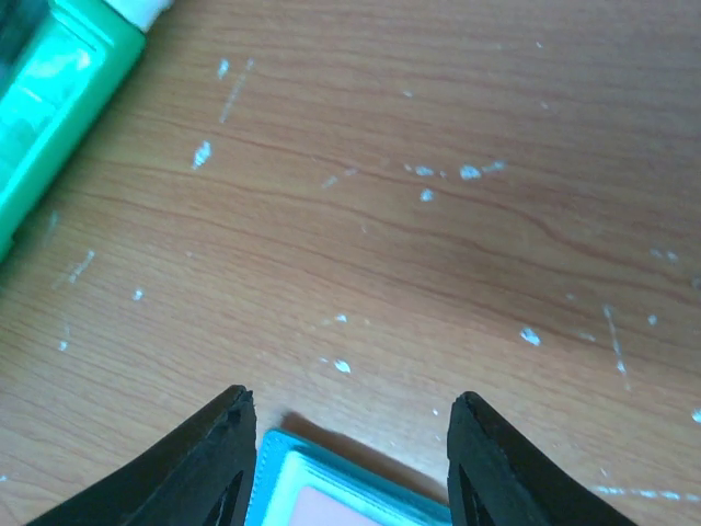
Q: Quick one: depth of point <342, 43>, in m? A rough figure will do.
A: Roughly 0.17 meters from the viewpoint.
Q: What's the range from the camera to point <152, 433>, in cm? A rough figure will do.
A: About 19 centimeters from the camera.
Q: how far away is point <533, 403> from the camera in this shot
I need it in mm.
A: Estimated at 142 millimeters.
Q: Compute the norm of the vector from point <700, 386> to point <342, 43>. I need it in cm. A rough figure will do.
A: About 17 centimeters apart.
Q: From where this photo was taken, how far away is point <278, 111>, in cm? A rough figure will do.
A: It's 18 centimeters away.
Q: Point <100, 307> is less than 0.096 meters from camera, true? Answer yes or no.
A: no
